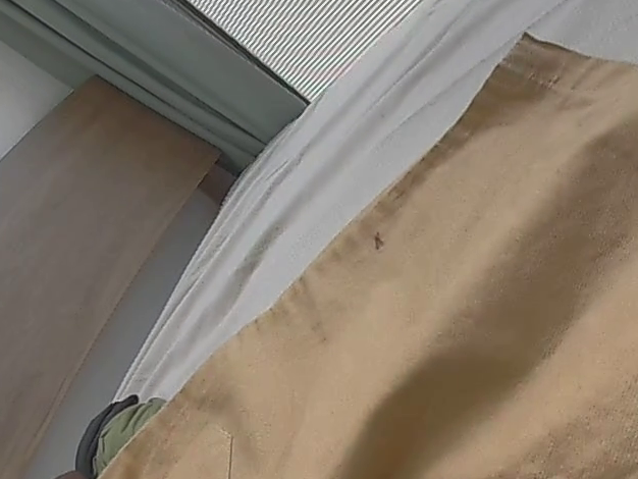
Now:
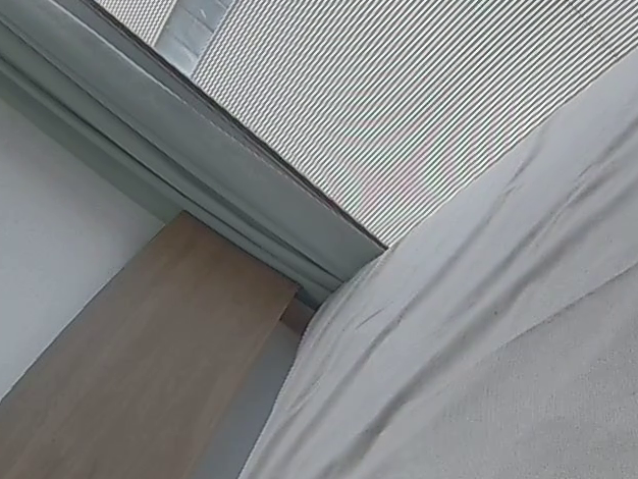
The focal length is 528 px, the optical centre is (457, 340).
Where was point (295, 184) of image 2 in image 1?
[210, 36]
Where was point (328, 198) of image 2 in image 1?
[250, 52]
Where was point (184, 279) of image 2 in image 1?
[92, 146]
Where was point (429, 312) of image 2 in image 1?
[327, 141]
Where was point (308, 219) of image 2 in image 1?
[225, 74]
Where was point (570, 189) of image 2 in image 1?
out of view
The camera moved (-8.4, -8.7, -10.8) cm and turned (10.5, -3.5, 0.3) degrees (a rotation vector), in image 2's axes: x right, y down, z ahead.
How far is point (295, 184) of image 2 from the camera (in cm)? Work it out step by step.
In image 1: (210, 36)
Lens distortion: too large to triangulate
Estimated depth ≈ 127.1 cm
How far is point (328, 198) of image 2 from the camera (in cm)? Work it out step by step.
In image 1: (250, 52)
Lens distortion: too large to triangulate
Estimated depth ≈ 136.7 cm
